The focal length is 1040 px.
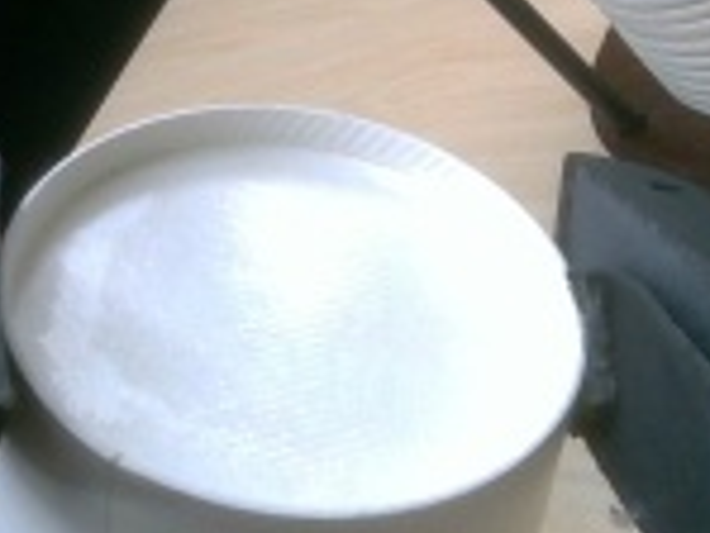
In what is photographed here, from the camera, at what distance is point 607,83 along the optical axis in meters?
0.292

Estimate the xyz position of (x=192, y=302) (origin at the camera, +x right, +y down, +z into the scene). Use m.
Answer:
(-0.014, 0.003, 0.091)

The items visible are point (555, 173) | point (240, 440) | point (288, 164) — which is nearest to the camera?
point (240, 440)

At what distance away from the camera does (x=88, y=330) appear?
0.085 meters

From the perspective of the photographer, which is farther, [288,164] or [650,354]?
[288,164]

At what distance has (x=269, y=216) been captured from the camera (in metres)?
0.102

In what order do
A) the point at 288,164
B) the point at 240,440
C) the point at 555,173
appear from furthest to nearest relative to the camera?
the point at 555,173 > the point at 288,164 > the point at 240,440

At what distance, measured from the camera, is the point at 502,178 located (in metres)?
0.315

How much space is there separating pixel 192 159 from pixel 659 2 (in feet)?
0.497

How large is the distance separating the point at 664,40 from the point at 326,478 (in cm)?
18.9

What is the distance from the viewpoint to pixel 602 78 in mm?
293

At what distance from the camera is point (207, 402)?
8.2 centimetres

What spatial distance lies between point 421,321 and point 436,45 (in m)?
0.300

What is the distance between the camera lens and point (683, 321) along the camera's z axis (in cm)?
8.6

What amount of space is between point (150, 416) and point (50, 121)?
1.127 metres

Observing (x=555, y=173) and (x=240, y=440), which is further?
(x=555, y=173)

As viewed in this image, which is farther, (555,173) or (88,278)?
(555,173)

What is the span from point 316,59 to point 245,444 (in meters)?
0.368

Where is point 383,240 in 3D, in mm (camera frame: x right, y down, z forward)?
(2, -3, 101)

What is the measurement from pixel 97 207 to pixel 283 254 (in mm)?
18

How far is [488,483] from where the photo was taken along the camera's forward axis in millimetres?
82

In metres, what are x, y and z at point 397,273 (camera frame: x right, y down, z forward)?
(0.003, 0.000, 0.097)

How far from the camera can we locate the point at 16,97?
1.110 meters
